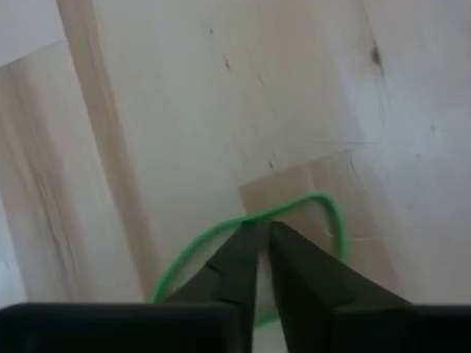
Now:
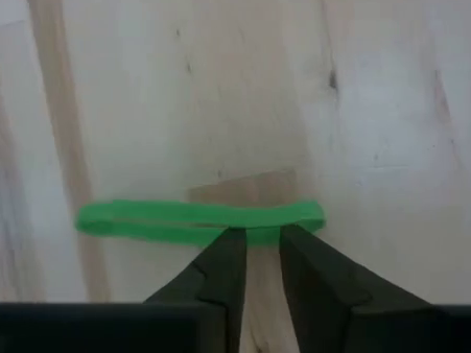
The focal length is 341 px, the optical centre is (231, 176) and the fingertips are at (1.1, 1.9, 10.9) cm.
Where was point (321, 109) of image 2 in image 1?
[367, 85]
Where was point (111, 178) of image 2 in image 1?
[157, 184]
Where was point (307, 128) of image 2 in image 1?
[355, 107]
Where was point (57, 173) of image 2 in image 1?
[105, 188]
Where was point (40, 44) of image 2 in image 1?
[79, 60]
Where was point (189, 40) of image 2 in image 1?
[223, 37]
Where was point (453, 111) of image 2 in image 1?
out of view
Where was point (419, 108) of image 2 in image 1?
out of view
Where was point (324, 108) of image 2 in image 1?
[370, 84]
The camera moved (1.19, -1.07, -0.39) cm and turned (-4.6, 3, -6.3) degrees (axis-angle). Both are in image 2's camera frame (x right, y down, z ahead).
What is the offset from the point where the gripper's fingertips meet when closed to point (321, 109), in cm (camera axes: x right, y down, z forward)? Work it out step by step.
Match in image 1: (367, 85)
Lens distortion: small
Without the rotation = (367, 85) rotated by (4.6, -3, 6.3) degrees = (360, 72)
Shift in x = 360 - 321 = 39 px
Pixels from centre = 360 - 231 = 129 px
Depth = (focal length * move right - pixels from centre * move ahead) / shift = (341 * 1.19 - 129 * (-0.39)) / 39 = (405.79 - (-50.31)) / 39 = 456.1 / 39 = 11.7 cm
Right of the camera = (x - centre x) * depth / focal length = (321 - 231) * 11.7 / 341 = 3.1 cm
Down from the camera = (y - centre y) * depth / focal length = (109 - 176) * 11.7 / 341 = -2.3 cm
Offset = (right, down, depth) - fingertips = (3.1, -2.3, 11.7) - (1.1, 1.9, 10.9) = (2.0, -4.2, 0.8) cm
Between the fingers? no
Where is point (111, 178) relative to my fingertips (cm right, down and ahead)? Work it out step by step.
Match in image 1: (157, 184)
Lens distortion: small
Without the rotation = (157, 184) rotated by (4.6, -3, 6.3) degrees = (139, 147)
Shift in y = 147 - 178 = -31 px
Pixels from centre = 147 - 176 = -29 px
Depth = (focal length * move down - pixels from centre * move ahead) / shift = (341 * (-1.07) - (-29) * (-0.39)) / (-31) = (-364.87 - 11.31) / (-31) = -376.18 / (-31) = 12.1 cm
Right of the camera = (x - centre x) * depth / focal length = (111 - 231) * 12.1 / 341 = -4.3 cm
Down from the camera = (y - centre y) * depth / focal length = (178 - 176) * 12.1 / 341 = 0.1 cm
Offset = (right, down, depth) - fingertips = (-4.3, 0.1, 12.1) - (1.1, 1.9, 10.9) = (-5.4, -1.8, 1.2) cm
Between the fingers? no
